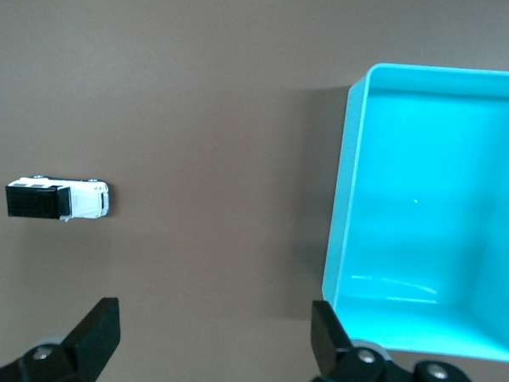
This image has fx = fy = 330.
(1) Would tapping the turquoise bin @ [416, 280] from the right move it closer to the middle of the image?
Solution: Yes.
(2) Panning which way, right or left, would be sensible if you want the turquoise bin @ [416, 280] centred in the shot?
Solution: Right.
